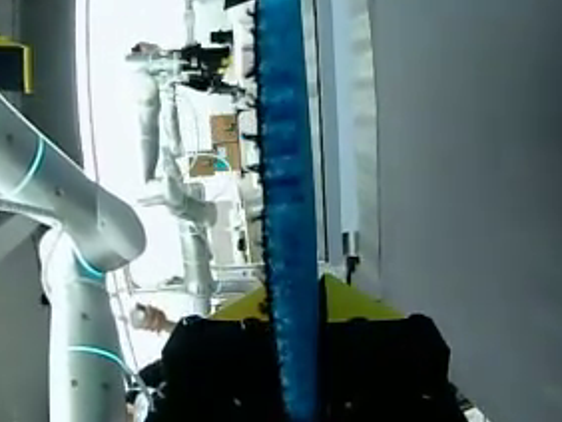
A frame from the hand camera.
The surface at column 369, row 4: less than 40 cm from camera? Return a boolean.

False

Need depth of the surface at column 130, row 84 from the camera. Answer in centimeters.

Approximately 149.3 cm

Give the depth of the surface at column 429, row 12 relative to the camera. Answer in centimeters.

Approximately 52.3 cm

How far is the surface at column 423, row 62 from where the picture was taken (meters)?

Approximately 0.571 m

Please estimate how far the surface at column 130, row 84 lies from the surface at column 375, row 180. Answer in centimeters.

Approximately 110.7 cm

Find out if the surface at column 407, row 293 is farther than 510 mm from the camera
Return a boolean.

True

